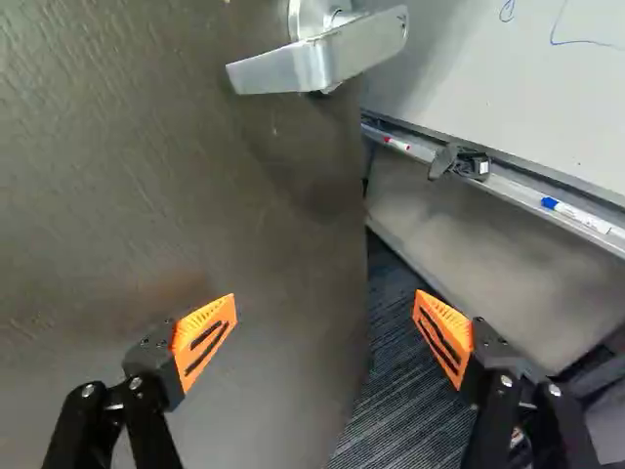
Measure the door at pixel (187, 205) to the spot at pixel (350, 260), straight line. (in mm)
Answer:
~301mm.
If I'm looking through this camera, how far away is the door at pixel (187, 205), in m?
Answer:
~0.147m.
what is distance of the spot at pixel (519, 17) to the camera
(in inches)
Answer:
~16.4in.
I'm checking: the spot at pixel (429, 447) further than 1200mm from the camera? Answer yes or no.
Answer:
No.
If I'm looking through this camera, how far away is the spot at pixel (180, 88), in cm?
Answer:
~12.7cm.
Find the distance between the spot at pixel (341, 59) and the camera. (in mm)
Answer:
~137mm.
